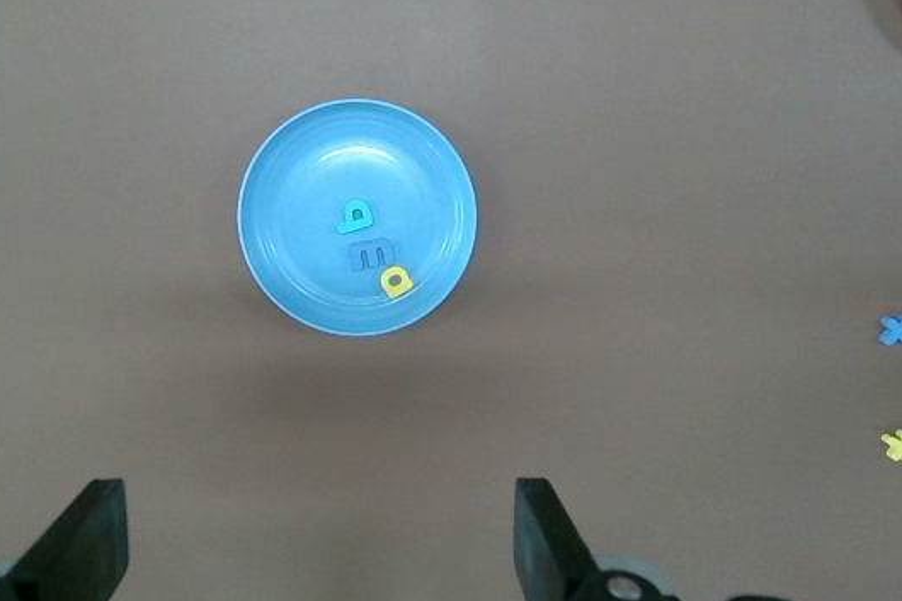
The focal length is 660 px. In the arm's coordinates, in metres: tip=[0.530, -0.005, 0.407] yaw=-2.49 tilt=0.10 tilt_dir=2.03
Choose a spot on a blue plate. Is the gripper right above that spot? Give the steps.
Blue plate: at (356, 201)
Where the gripper would land: (361, 229)
Offset right in the picture ≈ -0.004 m
Offset up in the picture ≈ 0.023 m
Picture right, in the arm's axes = (cos(yaw), sin(yaw)) = (cos(-2.49), sin(-2.49)) = (-0.795, -0.606)
Picture up, in the arm's axes = (-sin(yaw), cos(yaw)) = (0.606, -0.795)
Move = offset right * picture right + offset up * picture up = -0.004 * (-0.795, -0.606) + 0.023 * (0.606, -0.795) = (0.017, -0.016) m
New position = tip + move = (0.530, -0.005) + (0.017, -0.016) = (0.547, -0.021) m
Distance to move = sqrt(0.017^2 + (-0.016)^2) = 0.023 m
Lined up (within 0.02 m)? 0.023 >= 0.02, so no
